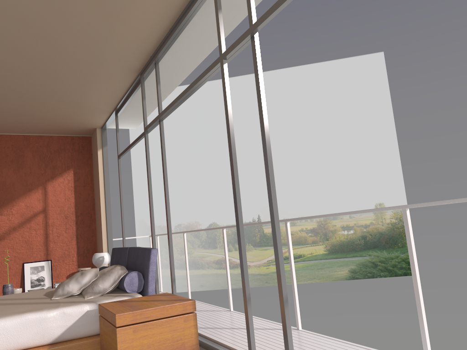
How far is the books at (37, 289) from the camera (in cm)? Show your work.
Endpoints: (27, 291), (44, 288)
Actual span ~ 28.2 cm
Span in the image = sqrt((44 - 27)**2 + (291 - 288)**2) = 17 px
Focal length ~ 400 px
Distance from the camera = focal length * actual span / span in the image = 400 * 28.2 / 17 = 663.5 cm
